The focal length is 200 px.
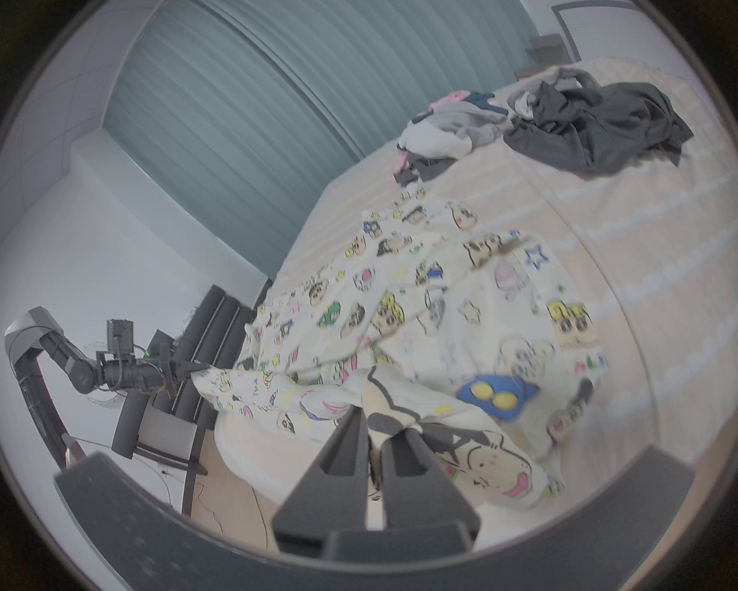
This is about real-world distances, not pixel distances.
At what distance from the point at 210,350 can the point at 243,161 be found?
159.8 centimetres

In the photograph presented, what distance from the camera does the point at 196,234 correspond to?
5.048 feet

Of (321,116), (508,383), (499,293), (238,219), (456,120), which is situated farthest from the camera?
(238,219)

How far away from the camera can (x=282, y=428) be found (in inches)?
8.38

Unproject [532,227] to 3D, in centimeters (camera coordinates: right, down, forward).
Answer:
(18.8, -7.8, 18.2)

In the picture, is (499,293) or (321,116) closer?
(499,293)

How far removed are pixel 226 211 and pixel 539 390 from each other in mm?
2211

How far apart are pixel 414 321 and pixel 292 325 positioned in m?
0.248

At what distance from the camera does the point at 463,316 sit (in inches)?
6.60

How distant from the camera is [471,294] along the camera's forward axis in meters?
0.180

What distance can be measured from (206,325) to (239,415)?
1.691 metres

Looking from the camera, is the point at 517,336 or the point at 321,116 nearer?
the point at 517,336

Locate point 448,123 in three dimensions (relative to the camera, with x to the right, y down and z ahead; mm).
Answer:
(177, -379, 337)

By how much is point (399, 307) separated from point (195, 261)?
2.145 meters

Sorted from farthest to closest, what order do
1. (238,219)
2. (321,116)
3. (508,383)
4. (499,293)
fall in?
1. (238,219)
2. (321,116)
3. (499,293)
4. (508,383)

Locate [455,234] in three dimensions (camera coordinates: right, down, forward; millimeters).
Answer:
(109, -76, 232)

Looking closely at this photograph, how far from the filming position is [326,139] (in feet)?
3.914

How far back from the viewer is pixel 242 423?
0.273 metres

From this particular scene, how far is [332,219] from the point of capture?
2.127ft

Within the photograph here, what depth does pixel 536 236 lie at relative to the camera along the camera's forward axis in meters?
0.156

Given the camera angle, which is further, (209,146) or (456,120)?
(209,146)

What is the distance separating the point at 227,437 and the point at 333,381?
285mm

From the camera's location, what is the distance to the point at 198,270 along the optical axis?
1.524 m
